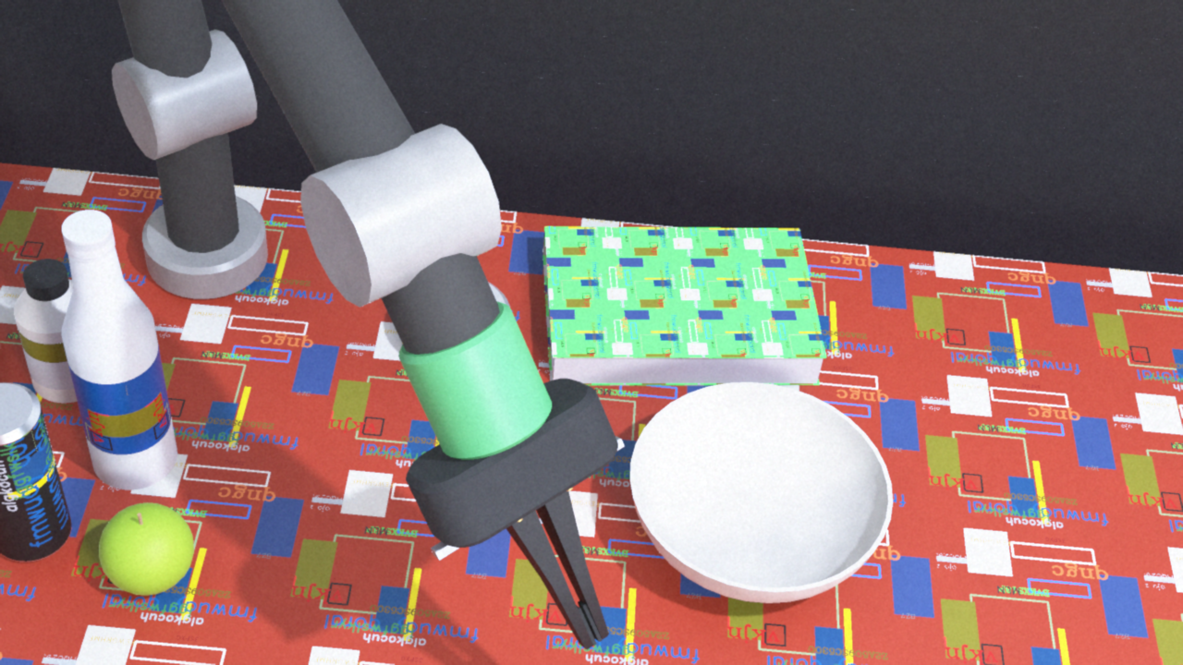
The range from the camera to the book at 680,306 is 131 cm.
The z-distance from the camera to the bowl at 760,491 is 122 cm.
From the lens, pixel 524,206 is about 167 cm away.
